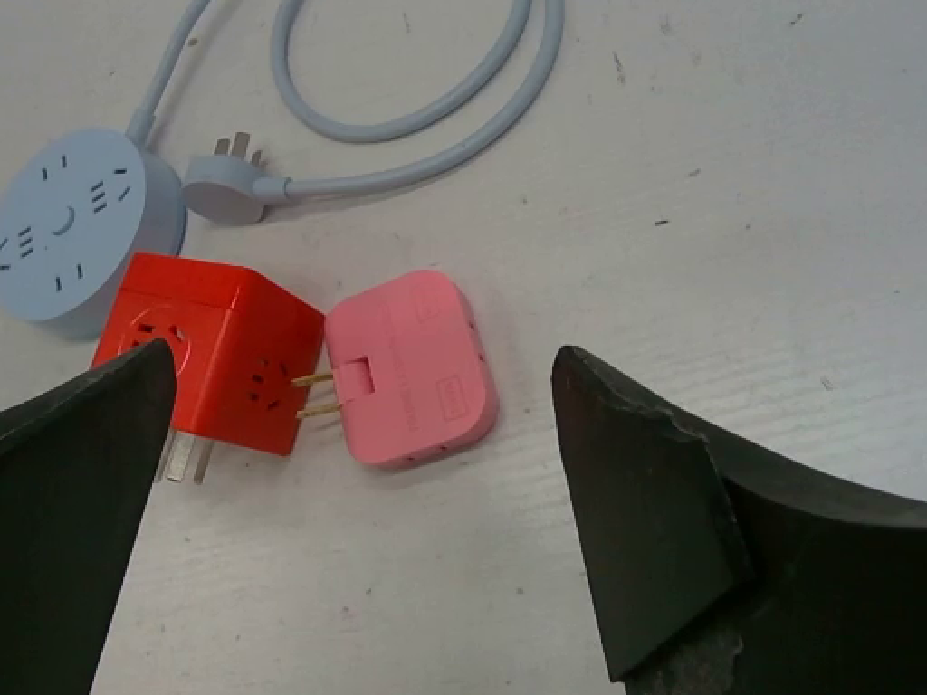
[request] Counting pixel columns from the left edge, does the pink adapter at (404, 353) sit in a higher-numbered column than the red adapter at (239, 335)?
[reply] yes
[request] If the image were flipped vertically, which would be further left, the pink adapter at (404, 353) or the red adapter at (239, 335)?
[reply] the red adapter
